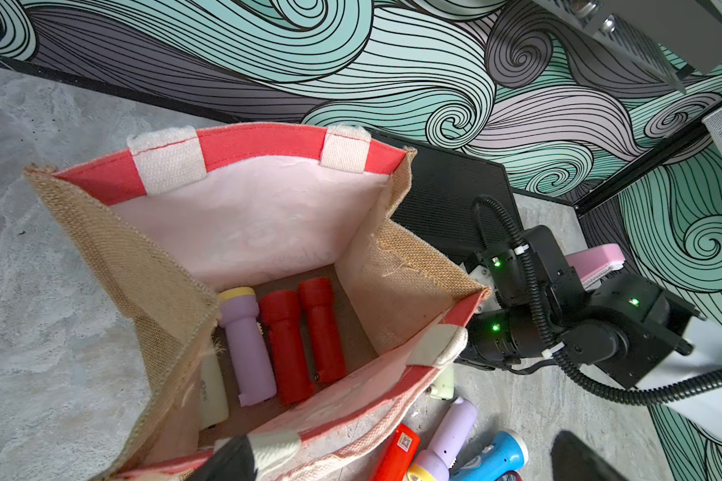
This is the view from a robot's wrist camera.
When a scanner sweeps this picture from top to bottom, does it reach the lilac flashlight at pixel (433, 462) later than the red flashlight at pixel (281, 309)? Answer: yes
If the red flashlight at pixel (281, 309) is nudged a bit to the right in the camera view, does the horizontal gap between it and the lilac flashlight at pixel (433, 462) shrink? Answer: yes
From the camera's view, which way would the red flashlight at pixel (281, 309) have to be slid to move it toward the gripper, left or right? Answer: right
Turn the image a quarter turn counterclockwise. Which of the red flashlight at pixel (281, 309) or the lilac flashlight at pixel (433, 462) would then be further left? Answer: the red flashlight
